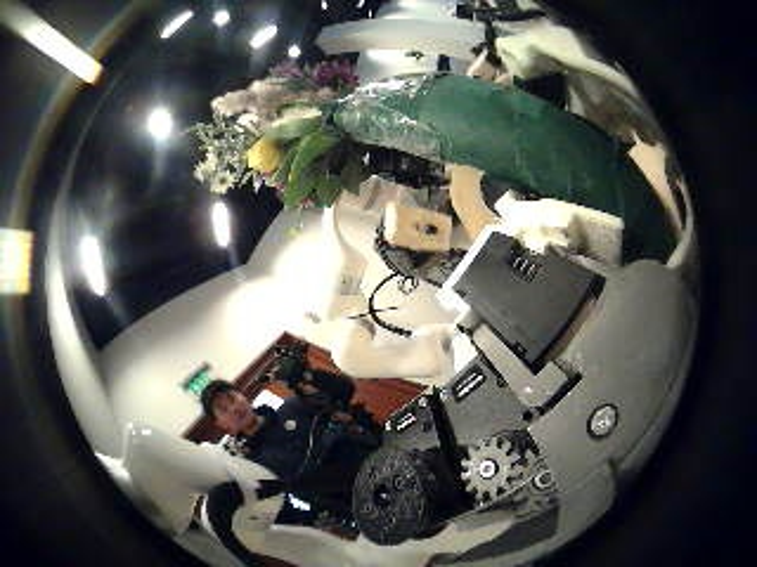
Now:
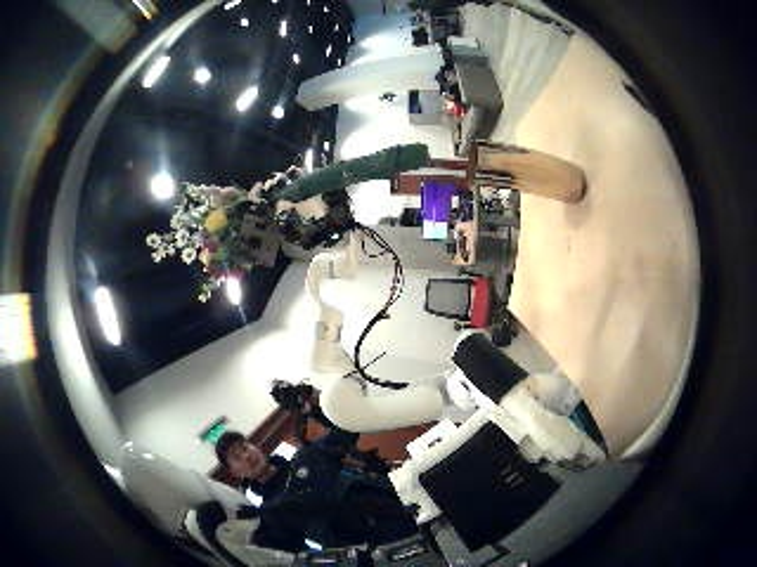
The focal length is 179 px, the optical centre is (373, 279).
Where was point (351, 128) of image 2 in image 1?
[370, 76]
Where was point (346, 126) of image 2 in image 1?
[365, 73]
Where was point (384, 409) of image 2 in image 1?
[389, 363]
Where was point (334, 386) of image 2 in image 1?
[342, 335]
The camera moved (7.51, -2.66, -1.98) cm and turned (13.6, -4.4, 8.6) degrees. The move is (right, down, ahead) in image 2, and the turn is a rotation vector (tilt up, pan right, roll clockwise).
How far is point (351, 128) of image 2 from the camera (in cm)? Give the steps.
In image 1: (370, 76)
Lens distortion: too large to triangulate
Depth ≈ 371.9 cm
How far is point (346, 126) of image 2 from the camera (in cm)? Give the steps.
In image 1: (365, 73)
Lens distortion: too large to triangulate
Depth ≈ 373.3 cm
